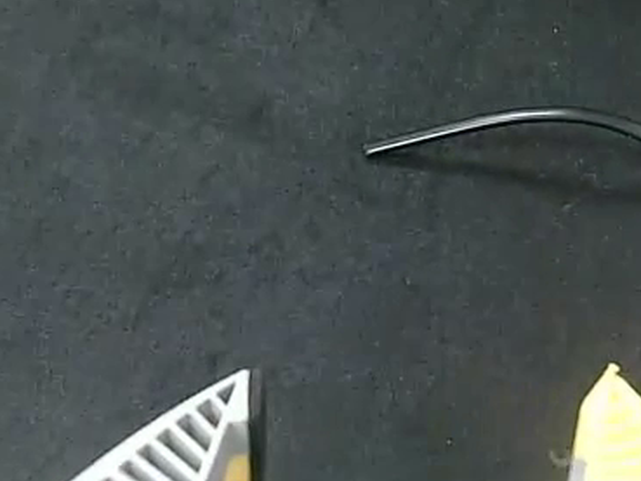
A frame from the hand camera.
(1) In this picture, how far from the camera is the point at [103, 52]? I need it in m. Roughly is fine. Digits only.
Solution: 0.27
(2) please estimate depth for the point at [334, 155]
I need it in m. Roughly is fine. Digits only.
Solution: 0.25
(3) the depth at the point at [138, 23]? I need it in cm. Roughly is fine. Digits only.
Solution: 27
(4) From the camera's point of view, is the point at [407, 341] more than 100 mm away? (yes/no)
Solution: Yes.
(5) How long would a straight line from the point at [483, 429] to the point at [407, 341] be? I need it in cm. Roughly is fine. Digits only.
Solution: 3
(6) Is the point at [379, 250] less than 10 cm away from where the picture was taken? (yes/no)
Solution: No.
